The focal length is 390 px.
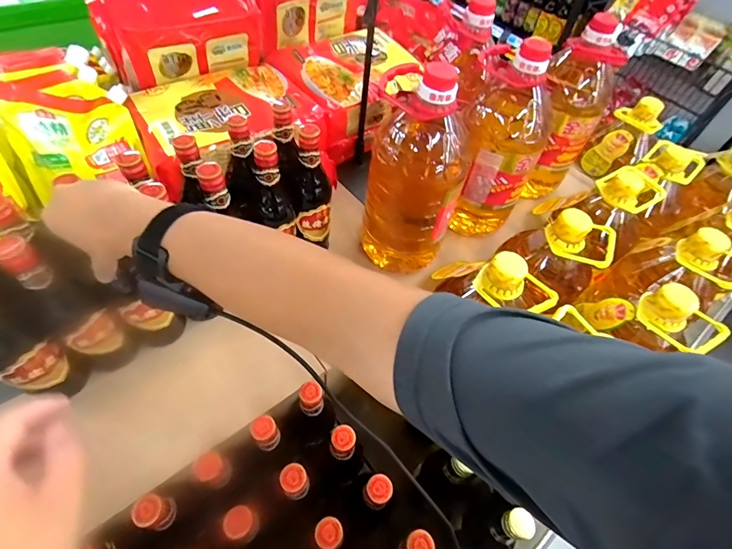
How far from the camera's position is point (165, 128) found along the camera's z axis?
0.62 meters

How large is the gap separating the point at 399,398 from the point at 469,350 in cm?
5.6

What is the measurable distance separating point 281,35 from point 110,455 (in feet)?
2.64

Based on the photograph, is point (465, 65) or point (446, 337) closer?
point (446, 337)

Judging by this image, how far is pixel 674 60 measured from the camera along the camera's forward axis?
1.57 metres

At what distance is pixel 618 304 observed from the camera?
23.44 inches

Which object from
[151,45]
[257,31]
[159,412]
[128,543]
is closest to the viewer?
[128,543]

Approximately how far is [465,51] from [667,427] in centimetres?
67.4

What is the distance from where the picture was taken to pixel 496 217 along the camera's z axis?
2.563ft

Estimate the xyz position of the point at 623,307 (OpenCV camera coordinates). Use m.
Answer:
(0.389, 0.050, 0.586)

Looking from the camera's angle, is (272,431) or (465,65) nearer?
(272,431)

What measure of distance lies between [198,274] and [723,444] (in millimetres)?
323

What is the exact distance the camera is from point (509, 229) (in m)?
0.82

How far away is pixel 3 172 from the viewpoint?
55.3 centimetres

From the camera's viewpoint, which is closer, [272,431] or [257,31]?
[272,431]

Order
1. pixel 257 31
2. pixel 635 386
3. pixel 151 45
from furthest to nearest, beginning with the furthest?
pixel 257 31, pixel 151 45, pixel 635 386

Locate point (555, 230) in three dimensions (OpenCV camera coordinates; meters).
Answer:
(0.305, -0.071, 0.627)

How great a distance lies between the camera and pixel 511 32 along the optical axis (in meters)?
1.95

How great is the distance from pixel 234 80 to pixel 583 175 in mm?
797

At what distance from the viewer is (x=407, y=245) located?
66.5 centimetres

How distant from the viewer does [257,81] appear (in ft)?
2.34

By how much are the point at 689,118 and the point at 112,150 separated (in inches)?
93.84

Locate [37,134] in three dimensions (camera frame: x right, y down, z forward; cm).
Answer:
(-45.7, -19.5, 54.2)
